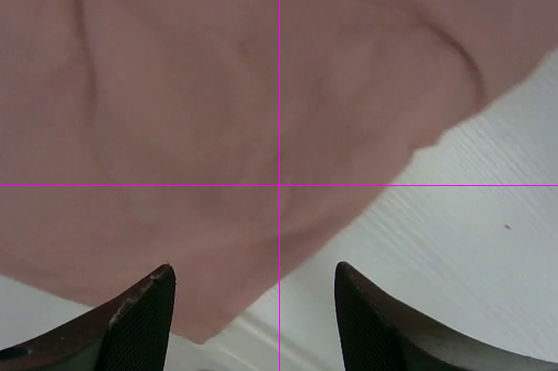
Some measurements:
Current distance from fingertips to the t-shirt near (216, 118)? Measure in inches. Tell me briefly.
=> 6.1 inches, roughly.
